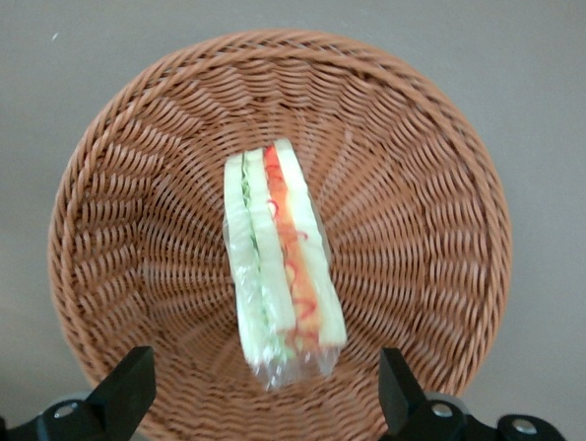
Query: Could you work out the distance between point (x=79, y=176) and point (x=104, y=165)?
Options: 2.8 cm | 1.6 cm
Result: 1.6 cm
Query: Is it point (x=403, y=281) or point (x=415, y=110) that's farther from the camera?
Options: point (x=415, y=110) | point (x=403, y=281)
Result: point (x=403, y=281)
Query: Which is nearer in depth, point (x=104, y=165) or point (x=0, y=311)?
Options: point (x=104, y=165) | point (x=0, y=311)
Result: point (x=104, y=165)
Query: Point (x=406, y=303) or point (x=79, y=176), which one's closer?
Options: point (x=406, y=303) | point (x=79, y=176)
Result: point (x=79, y=176)
Query: Could you estimate how far point (x=471, y=257) is from the camera?
Options: 5.8 cm | 12.2 cm | 53.4 cm | 25.5 cm
Result: 25.5 cm
Query: Distance from point (x=403, y=281) to point (x=471, y=257)?
Options: 10.0 cm | 5.2 cm
Result: 5.2 cm
